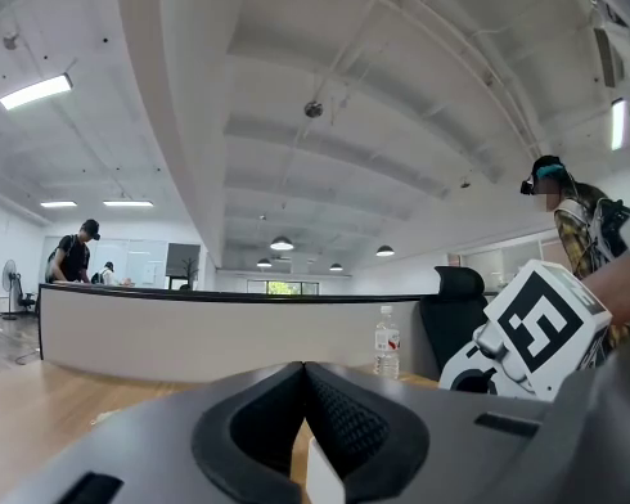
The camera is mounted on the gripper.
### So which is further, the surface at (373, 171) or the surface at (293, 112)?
The surface at (373, 171).

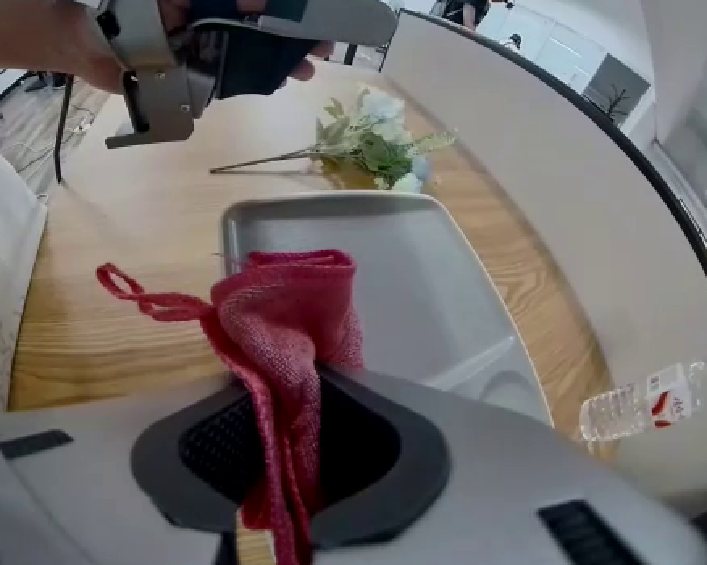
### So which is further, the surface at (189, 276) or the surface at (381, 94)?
The surface at (381, 94).

